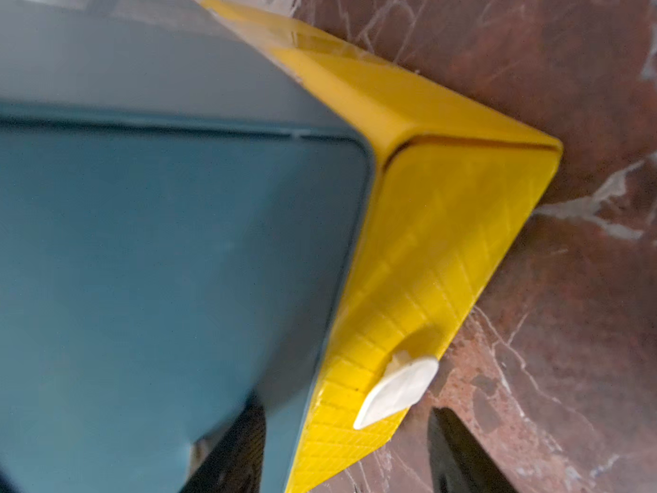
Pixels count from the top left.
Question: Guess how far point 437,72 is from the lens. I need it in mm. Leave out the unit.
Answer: 139

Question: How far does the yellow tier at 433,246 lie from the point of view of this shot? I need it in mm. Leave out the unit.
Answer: 89

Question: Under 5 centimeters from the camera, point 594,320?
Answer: nope

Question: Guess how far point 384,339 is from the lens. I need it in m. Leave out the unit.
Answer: 0.109

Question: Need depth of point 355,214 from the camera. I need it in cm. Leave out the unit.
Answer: 7.0

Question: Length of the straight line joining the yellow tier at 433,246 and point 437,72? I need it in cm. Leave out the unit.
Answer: 9.1

